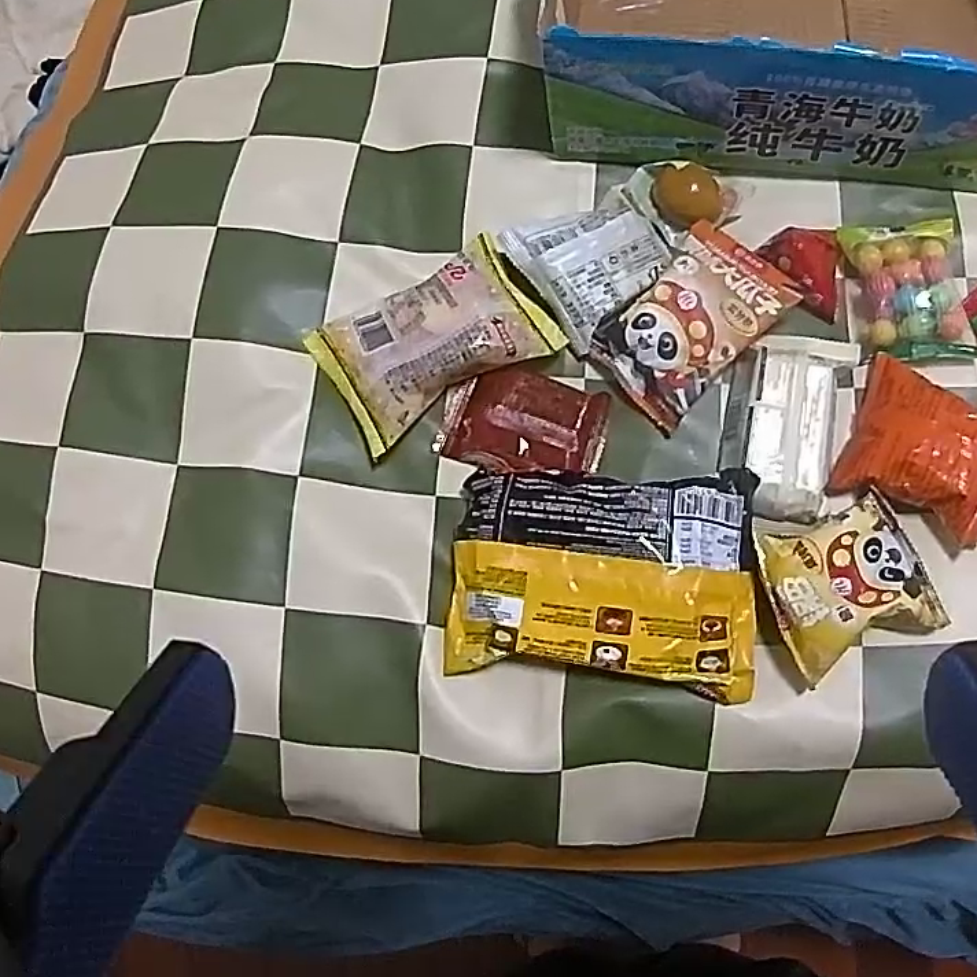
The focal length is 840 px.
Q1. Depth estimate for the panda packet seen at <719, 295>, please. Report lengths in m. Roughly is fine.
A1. ~0.49 metres

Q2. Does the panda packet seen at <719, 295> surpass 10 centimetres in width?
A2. No

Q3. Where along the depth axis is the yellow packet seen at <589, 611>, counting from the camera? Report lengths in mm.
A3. ~426 millimetres

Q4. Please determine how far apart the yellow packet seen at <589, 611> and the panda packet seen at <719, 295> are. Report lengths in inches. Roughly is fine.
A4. ~8 inches

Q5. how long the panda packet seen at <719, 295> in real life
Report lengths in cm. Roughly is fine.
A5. ~12 centimetres

